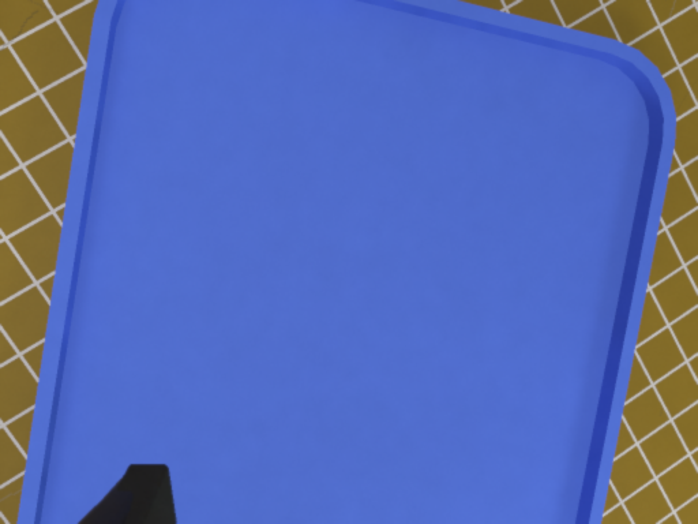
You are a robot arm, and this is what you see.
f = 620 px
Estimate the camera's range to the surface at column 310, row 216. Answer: About 21.8 cm.
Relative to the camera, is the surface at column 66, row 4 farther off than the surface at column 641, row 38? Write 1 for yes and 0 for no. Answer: 0
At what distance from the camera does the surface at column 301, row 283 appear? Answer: I'd estimate 21.9 cm.
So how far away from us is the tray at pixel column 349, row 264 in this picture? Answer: I'd say 22.2 cm.
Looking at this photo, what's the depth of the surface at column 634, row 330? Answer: About 23.4 cm.
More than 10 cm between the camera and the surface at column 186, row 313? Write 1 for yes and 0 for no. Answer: 1
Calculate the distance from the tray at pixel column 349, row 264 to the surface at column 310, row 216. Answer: I get 2.2 cm.
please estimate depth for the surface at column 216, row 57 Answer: The depth is 20.9 cm.
